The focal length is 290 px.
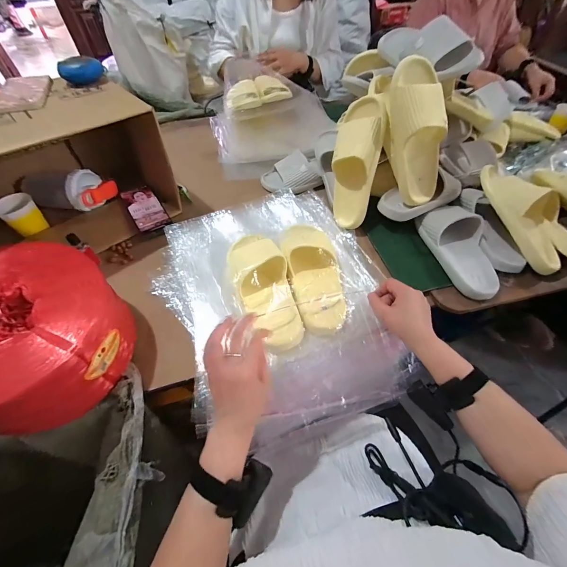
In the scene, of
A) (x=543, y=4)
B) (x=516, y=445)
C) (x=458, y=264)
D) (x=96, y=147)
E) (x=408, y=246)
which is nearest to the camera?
(x=516, y=445)

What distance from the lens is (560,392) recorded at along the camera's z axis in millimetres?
1158

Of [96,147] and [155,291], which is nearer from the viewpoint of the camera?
[155,291]

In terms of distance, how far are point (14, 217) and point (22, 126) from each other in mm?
197

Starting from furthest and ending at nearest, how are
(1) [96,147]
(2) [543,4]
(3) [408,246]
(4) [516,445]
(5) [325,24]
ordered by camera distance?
(2) [543,4]
(5) [325,24]
(1) [96,147]
(3) [408,246]
(4) [516,445]

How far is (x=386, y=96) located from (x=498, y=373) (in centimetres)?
136.6

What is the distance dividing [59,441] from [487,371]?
5.301 ft

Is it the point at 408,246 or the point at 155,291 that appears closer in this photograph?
the point at 155,291

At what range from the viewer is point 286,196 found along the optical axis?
0.683 m

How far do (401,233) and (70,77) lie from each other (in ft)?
2.645

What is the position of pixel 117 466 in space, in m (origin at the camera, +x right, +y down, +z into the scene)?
(-0.235, 0.259, 0.420)

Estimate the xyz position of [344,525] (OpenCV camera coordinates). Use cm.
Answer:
(7.4, 28.7, 34.7)

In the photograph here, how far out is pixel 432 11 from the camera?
107.9 cm

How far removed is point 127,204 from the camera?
2.305 feet

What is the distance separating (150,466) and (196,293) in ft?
0.893

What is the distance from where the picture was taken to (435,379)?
0.420 m

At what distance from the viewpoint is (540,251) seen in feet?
1.904

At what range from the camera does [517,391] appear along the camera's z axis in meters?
1.288

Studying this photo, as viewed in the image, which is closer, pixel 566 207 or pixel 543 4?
pixel 566 207

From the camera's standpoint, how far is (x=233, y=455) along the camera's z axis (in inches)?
14.05

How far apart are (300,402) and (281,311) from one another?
142mm

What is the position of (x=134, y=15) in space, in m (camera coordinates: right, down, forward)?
(-1.016, -1.828, 1.931)

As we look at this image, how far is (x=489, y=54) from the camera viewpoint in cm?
132.3
